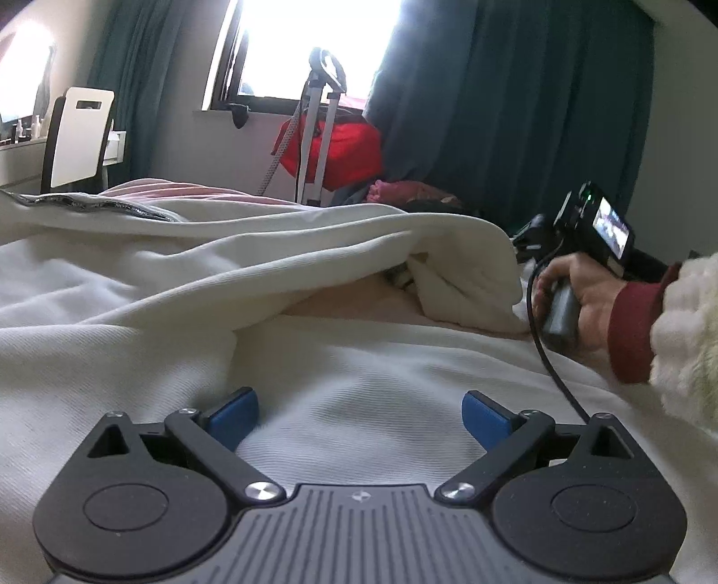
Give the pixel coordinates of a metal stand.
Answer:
(318, 117)

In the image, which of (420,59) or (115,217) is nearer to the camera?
(115,217)

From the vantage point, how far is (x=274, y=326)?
209 millimetres

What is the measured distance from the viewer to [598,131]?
1.302 m

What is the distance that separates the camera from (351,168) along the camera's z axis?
3.706 feet

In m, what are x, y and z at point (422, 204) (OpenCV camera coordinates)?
(0.193, -0.345, 1.048)

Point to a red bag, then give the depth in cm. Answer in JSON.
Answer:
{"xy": [345, 148], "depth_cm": 108.2}

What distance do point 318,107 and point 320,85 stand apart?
7.6 cm

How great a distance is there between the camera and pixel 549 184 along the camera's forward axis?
143.0cm

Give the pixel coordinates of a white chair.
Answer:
(78, 134)

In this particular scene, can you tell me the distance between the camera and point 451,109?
126.0 cm

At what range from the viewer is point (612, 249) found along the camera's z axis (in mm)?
272

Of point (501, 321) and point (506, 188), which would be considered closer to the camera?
point (501, 321)

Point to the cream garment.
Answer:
[278,251]

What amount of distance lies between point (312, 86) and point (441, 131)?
0.678 m

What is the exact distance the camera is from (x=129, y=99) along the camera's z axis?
3.588 feet

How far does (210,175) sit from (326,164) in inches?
27.42

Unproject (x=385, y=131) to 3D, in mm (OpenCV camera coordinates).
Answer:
(96, -772, 1305)

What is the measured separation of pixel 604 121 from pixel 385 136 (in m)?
1.269

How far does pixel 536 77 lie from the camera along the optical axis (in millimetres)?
1183

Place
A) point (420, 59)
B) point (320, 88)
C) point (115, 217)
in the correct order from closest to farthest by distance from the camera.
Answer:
1. point (115, 217)
2. point (320, 88)
3. point (420, 59)
